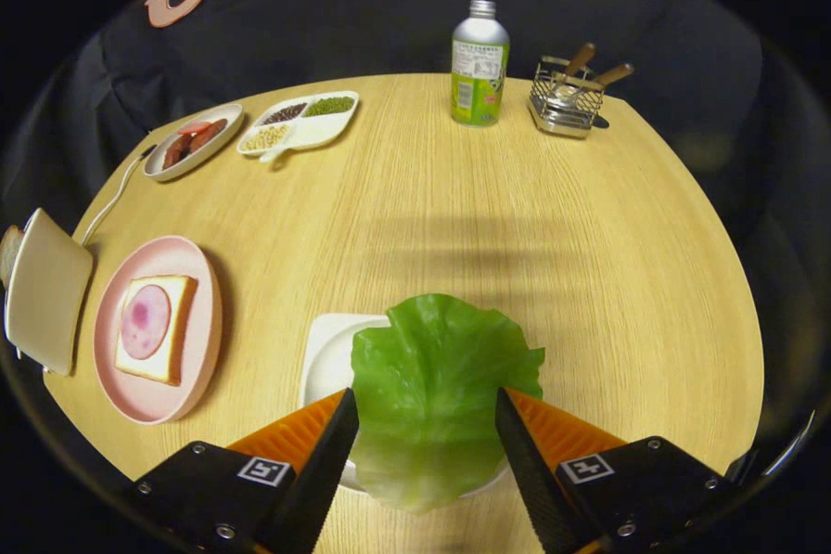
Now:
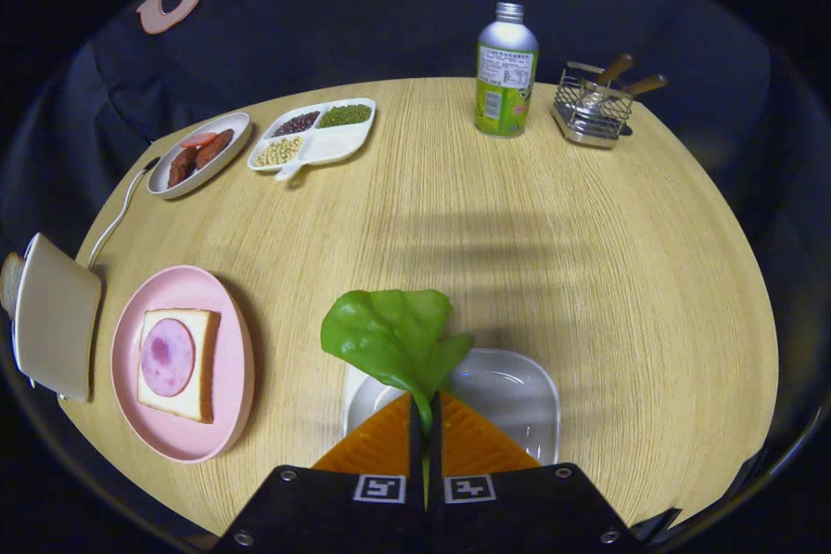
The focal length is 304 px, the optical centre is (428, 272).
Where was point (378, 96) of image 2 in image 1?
[363, 89]
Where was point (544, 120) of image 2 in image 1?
[519, 111]
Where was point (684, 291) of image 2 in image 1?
[654, 273]
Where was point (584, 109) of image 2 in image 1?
[556, 100]
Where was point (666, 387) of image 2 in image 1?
[634, 368]
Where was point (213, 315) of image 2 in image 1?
[191, 280]
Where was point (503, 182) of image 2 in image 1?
[471, 166]
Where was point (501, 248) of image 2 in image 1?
[462, 224]
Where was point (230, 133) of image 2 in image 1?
[223, 122]
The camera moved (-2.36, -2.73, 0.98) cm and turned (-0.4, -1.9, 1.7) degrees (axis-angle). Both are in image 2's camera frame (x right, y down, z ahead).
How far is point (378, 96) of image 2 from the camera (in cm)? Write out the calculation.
Same point in image 1: (363, 89)
Lens distortion: too large to triangulate
Estimated depth ≈ 41.1 cm
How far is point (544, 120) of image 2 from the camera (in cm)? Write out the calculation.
Same point in image 1: (519, 111)
Lens distortion: too large to triangulate
Estimated depth ≈ 34.1 cm
